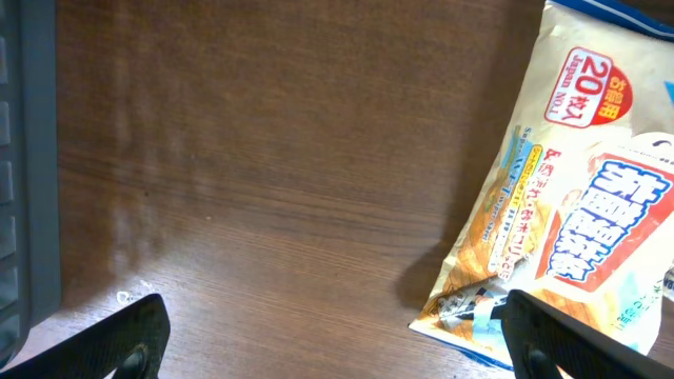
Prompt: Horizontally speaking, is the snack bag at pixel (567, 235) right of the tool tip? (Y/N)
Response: Y

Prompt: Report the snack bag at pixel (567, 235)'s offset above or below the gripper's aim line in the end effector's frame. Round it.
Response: 0.04 m down

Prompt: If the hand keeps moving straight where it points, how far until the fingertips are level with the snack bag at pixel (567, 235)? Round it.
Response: about 0.09 m

